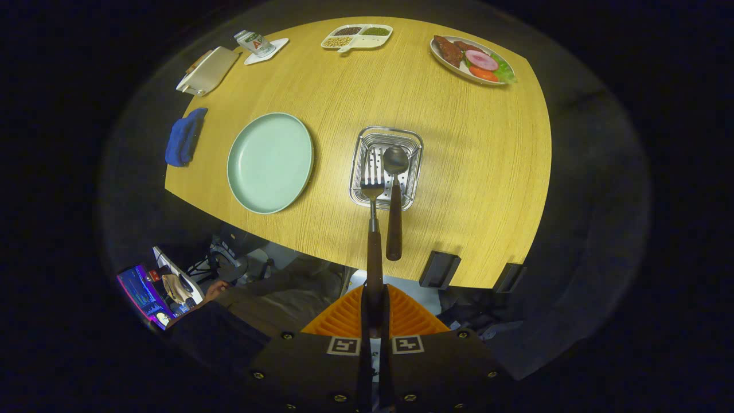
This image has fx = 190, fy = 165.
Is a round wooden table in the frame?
Yes

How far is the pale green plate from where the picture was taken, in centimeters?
Approx. 31.7 cm

